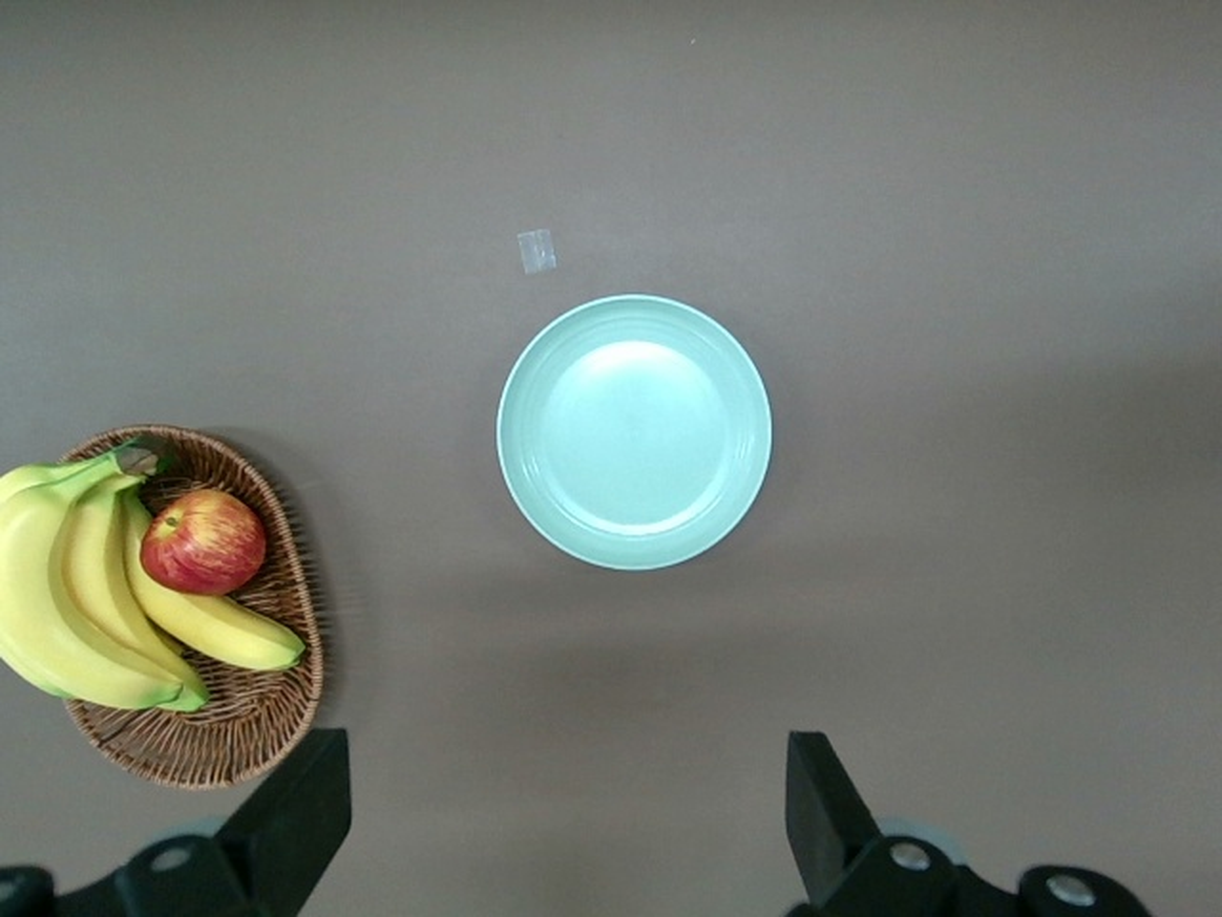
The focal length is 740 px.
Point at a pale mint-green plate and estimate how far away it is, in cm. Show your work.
Pixel: (634, 428)
Edges: (497, 432), (772, 432)
Apparent span = 772 - 497 = 275 px
Physical span ≈ 19.8 cm
Distance = focal length · physical span / apparent span = 740 · 19.8 / 275 = 53.3 cm
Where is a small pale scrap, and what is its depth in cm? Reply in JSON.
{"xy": [537, 249], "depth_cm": 54.6}
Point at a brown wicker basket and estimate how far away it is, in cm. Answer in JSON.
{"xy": [268, 719], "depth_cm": 57.3}
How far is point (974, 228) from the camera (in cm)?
53.3
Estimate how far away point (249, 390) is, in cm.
56.4
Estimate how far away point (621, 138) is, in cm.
53.6
